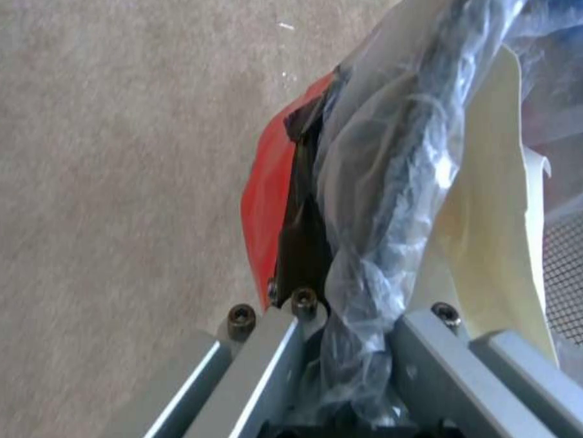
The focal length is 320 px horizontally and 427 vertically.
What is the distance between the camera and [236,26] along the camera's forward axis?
49.6cm

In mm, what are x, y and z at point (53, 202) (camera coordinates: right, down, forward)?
(-255, -13, 333)

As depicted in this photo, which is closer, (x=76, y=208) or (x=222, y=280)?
(x=76, y=208)

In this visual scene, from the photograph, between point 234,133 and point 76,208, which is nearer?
point 76,208

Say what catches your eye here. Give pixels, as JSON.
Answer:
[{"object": "clear liner bag", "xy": [380, 201]}]

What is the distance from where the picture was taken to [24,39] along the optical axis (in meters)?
0.336

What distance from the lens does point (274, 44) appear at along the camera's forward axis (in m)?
0.535

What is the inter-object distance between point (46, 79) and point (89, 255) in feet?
0.497

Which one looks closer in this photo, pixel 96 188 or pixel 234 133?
pixel 96 188

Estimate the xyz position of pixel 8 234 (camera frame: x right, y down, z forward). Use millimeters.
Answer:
(-284, 12, 310)

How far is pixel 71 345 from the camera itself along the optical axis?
33.7 centimetres

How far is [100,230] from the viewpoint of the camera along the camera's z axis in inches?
14.05

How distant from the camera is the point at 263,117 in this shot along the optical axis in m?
0.499

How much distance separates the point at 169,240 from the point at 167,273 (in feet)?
0.099

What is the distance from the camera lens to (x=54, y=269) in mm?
337

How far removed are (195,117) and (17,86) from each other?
0.189 meters

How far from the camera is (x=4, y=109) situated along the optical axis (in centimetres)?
31.7
